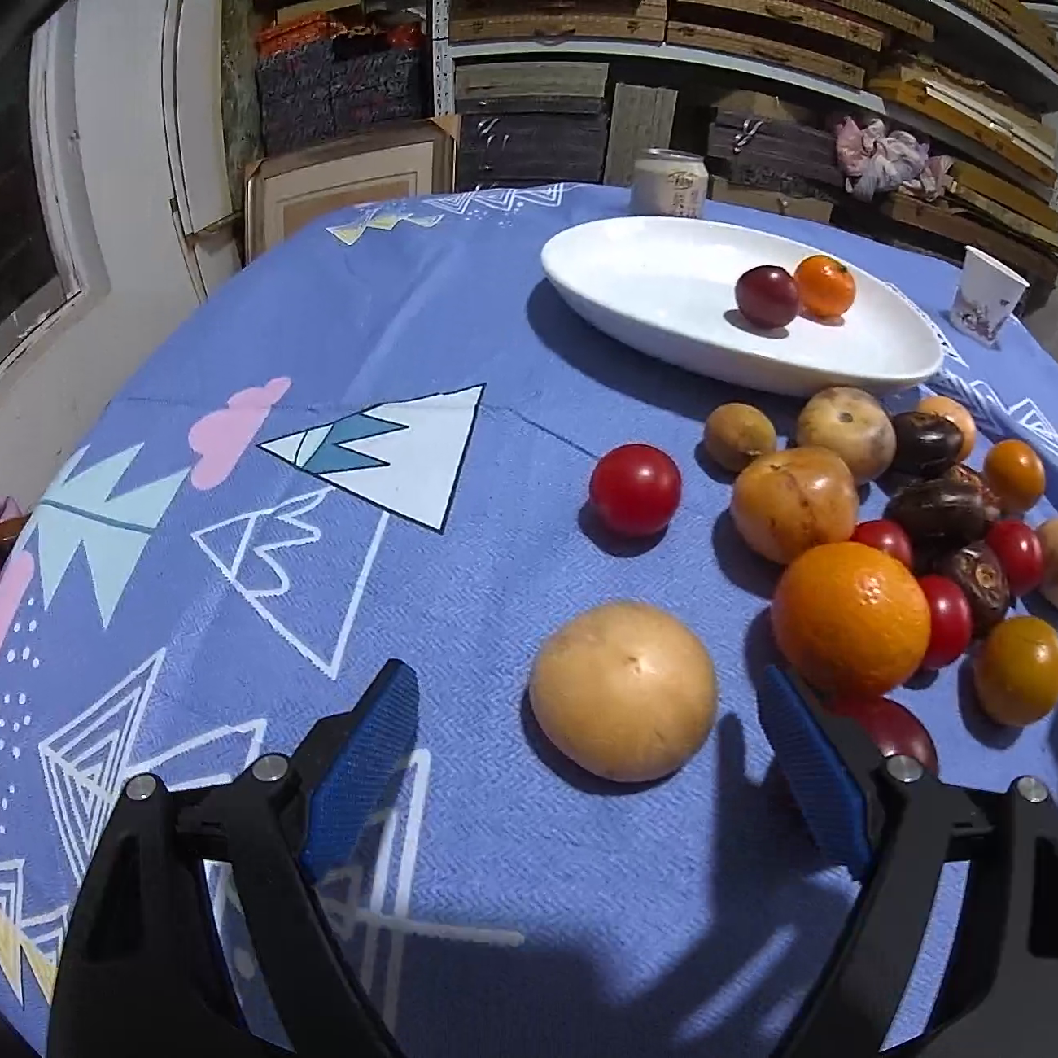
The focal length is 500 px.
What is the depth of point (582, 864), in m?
0.103
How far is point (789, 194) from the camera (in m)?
1.038
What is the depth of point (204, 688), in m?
0.122
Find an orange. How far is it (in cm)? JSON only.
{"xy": [848, 611], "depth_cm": 11.0}
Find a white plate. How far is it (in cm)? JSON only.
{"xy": [649, 281], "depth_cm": 30.4}
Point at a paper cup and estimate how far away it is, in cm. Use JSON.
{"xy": [970, 310], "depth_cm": 32.7}
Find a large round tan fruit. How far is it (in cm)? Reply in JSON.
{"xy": [622, 681], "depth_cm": 10.6}
